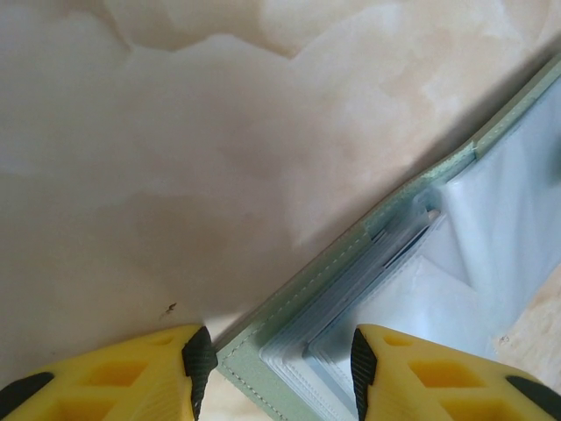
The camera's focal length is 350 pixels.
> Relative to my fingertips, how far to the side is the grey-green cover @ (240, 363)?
Best guess: 1.1 cm left.
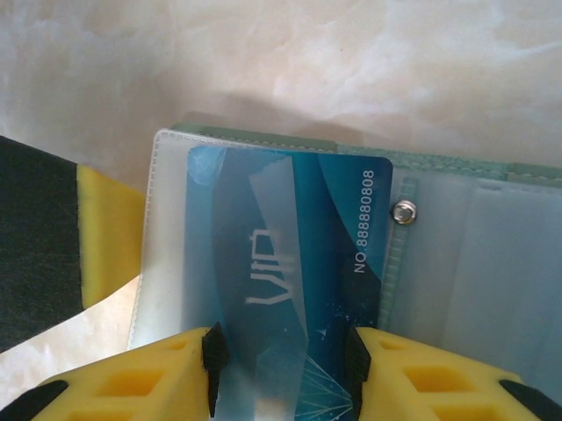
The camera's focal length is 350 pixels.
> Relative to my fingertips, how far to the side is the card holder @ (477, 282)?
Best guess: 4.9 cm right.
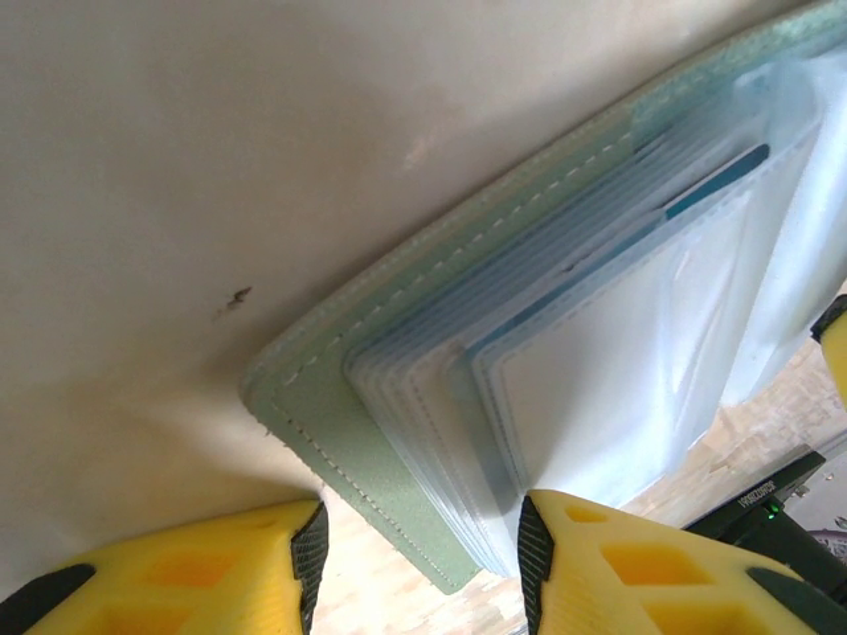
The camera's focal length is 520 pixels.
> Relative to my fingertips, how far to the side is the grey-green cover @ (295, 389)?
Best guess: 1.5 cm left.
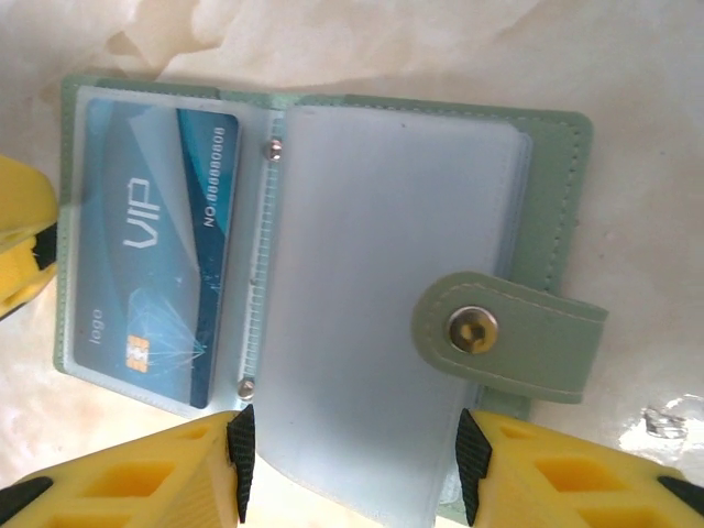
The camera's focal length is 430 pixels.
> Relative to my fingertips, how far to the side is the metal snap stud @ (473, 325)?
Best guess: 2.5 cm right.
